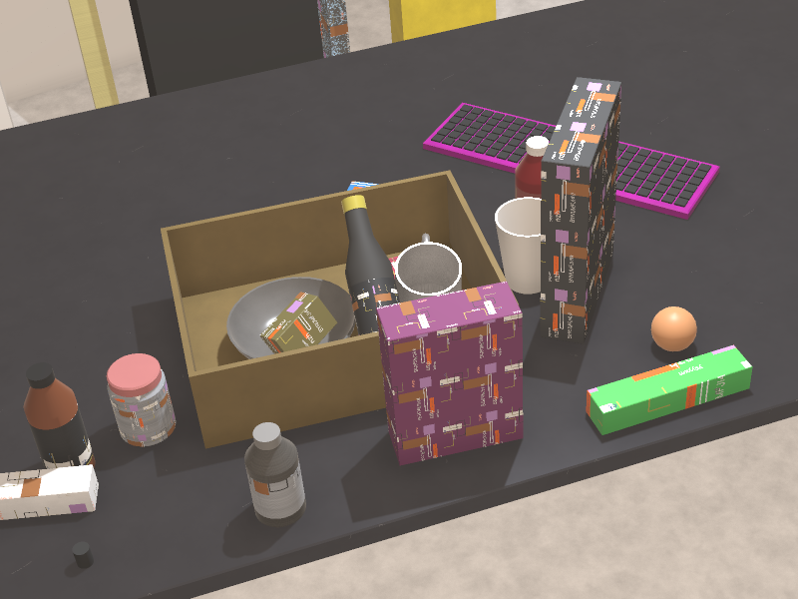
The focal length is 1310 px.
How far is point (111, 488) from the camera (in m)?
1.554
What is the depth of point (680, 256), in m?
1.815
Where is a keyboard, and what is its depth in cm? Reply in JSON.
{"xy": [636, 164], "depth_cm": 196.0}
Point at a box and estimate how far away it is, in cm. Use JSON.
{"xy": [299, 324], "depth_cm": 161.0}
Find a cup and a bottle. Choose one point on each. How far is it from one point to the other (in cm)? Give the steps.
Cup: pixel (519, 247), depth ≈ 171.2 cm
Bottle: pixel (56, 420), depth ≈ 149.7 cm
Offset in the image plane ≈ 58.5 cm
Depth offset = 171.2 - 149.7 = 21.5 cm
Distance = √(offset in the image plane² + depth offset²) = √(58.5² + 21.5²) = 62.3 cm
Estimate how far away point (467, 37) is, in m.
2.318
